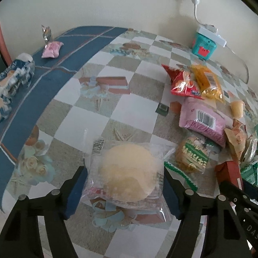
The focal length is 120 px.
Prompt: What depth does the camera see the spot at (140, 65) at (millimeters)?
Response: Maybe 250 mm.

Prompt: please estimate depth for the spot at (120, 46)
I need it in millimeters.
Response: The spot at (120, 46) sits about 291 mm away.

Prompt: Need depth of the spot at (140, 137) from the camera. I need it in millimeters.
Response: About 170 mm.

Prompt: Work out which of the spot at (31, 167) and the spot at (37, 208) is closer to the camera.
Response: The spot at (37, 208) is in front.

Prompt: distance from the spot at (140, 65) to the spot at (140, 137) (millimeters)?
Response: I get 175 mm.

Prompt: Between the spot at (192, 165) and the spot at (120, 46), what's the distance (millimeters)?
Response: approx 337 mm

